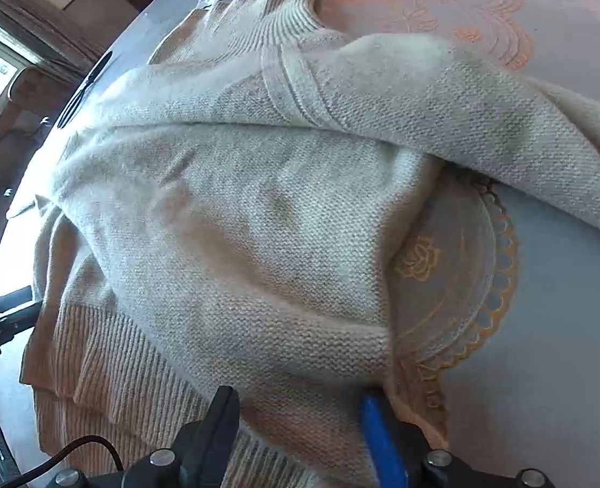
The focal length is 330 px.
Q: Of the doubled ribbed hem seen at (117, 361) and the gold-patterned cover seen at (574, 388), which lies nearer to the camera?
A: The gold-patterned cover.
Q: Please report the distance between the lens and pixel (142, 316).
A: That's 15 centimeters.
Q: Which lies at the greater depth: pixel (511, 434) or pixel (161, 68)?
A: Pixel (161, 68), it's more distant.
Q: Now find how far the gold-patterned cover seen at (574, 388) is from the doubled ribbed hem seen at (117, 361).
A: About 22 centimeters.
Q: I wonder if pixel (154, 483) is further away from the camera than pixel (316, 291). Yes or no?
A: No
